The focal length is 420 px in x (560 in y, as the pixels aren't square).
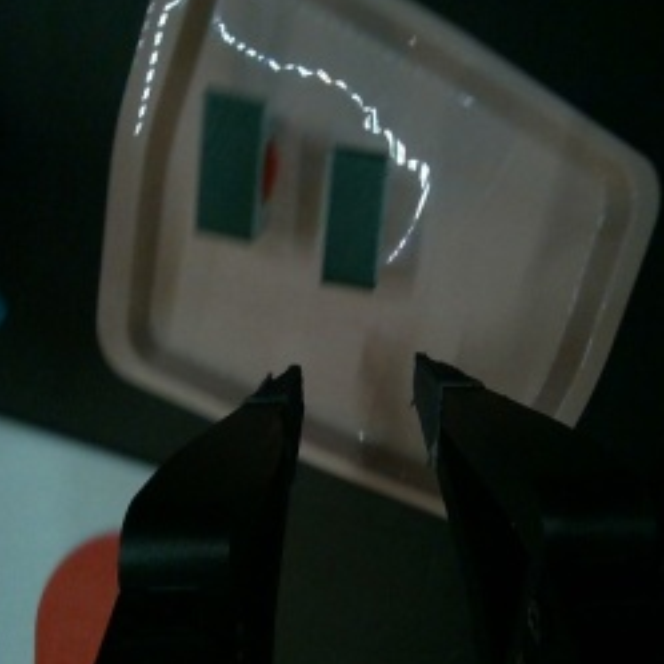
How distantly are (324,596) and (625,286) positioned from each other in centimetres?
20.2

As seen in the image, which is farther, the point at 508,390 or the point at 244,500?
the point at 508,390

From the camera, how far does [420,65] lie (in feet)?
0.591

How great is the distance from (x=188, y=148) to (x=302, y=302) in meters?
0.073

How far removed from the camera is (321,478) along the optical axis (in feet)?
0.725

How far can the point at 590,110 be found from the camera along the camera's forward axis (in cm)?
18.4

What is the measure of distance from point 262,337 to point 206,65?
0.307ft

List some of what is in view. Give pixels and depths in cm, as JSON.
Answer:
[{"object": "pink tray", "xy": [542, 182], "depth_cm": 19.1}]

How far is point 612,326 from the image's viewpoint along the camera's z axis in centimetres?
20.6

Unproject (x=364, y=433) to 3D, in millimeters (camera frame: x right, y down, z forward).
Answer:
(17, 39, 216)

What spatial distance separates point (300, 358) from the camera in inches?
8.17

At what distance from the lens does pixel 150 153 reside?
18.5 centimetres

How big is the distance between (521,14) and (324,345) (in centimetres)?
14.0

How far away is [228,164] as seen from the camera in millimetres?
166

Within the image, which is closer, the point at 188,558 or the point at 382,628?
the point at 188,558

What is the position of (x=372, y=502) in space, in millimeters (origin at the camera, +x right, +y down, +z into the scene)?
(22, 69, 224)

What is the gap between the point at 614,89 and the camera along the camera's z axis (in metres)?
0.183

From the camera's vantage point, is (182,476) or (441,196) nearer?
(182,476)
